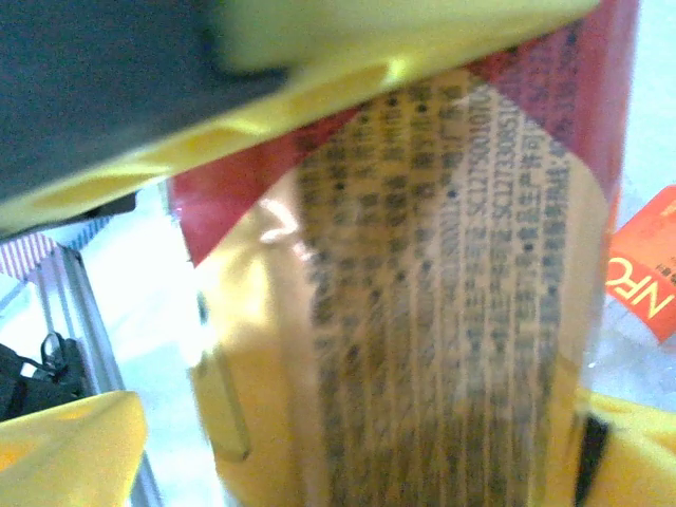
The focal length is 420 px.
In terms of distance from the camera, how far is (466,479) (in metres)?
0.07

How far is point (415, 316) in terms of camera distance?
6.1 cm

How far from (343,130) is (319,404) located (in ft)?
0.13

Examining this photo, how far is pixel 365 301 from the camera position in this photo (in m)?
0.06

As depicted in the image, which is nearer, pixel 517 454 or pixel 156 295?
pixel 517 454

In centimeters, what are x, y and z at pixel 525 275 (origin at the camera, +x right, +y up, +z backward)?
(2.8, -0.3, -6.0)

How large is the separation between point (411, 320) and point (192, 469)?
0.37 meters

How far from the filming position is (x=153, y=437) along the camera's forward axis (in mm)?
390

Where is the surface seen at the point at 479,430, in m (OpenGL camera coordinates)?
(0.023, -0.028, -0.066)

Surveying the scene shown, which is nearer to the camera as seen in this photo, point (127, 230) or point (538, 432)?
point (538, 432)

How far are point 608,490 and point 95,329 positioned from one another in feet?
1.84

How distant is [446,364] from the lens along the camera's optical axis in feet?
0.21

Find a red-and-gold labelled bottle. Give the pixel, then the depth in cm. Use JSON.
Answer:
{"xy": [444, 317], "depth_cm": 6.2}

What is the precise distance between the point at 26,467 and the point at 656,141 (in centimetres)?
39.9

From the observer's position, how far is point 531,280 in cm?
6.0

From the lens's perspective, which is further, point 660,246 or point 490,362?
point 660,246

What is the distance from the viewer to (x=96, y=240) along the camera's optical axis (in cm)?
61.2

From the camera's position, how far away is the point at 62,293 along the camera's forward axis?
0.58 meters
